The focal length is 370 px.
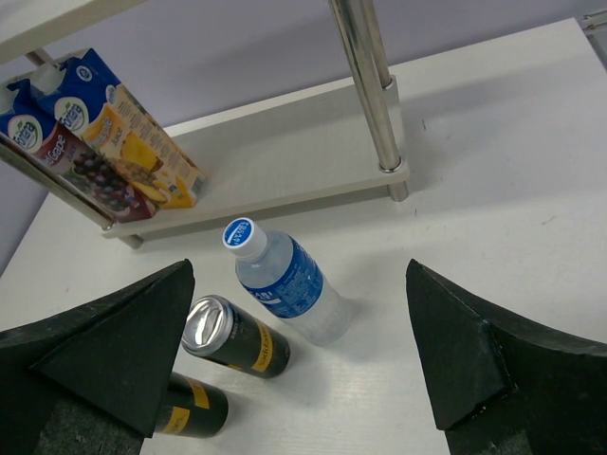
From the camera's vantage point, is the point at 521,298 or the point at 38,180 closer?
the point at 521,298

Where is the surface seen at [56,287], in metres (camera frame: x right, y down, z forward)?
(-0.467, 0.113, 0.674)

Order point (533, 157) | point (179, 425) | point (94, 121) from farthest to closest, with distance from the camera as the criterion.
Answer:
point (533, 157), point (94, 121), point (179, 425)

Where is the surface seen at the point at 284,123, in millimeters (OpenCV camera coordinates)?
(-43, -160, 583)

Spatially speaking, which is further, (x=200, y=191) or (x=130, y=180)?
(x=200, y=191)

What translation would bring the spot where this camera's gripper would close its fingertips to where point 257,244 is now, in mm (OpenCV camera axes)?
(-38, -4, 148)

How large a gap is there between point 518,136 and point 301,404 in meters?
0.437

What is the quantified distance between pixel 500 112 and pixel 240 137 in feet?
1.287

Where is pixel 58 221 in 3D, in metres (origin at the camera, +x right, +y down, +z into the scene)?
(-0.544, -0.010, 0.791)

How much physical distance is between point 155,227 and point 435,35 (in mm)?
559

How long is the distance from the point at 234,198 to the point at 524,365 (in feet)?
1.623

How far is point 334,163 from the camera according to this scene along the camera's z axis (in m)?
0.498

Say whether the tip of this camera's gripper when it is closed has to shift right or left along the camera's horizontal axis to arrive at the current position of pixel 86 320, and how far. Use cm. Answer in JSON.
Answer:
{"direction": "left", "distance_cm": 4.7}

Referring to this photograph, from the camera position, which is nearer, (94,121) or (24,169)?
(94,121)

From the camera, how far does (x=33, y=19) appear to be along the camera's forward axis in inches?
12.96

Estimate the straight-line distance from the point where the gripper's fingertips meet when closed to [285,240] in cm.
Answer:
18.1

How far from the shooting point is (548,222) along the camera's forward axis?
42.1cm

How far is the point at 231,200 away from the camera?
532 mm

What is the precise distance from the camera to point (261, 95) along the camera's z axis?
0.746 metres

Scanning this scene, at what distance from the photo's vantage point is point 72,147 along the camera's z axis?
464mm

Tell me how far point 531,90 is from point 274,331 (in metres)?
0.487

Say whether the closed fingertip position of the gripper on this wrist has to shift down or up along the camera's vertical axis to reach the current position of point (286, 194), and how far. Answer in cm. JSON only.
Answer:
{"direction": "up", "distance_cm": 6.0}

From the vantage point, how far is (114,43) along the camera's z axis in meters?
0.678

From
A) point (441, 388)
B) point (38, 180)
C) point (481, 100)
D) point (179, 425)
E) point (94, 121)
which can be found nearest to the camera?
point (441, 388)

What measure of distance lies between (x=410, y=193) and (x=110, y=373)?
1.521 feet

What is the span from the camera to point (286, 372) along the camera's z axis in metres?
0.437

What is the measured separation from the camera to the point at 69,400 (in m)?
0.076
